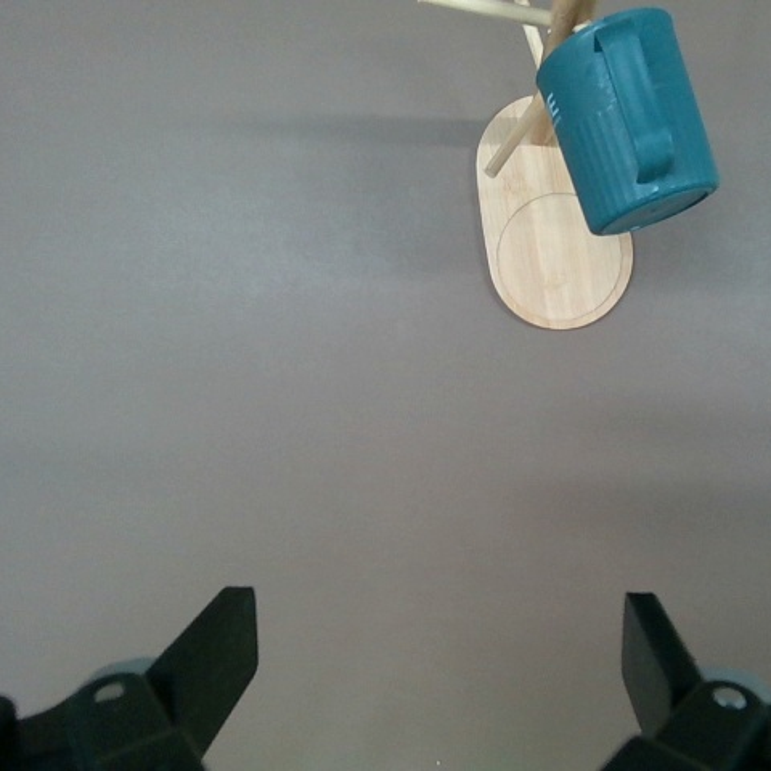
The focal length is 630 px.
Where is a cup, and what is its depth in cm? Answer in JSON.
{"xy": [615, 89], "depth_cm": 31.1}
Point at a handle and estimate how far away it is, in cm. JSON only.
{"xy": [620, 44], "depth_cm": 30.4}
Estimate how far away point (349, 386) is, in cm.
61.8
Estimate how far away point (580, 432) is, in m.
0.622
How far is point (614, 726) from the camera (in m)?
0.659
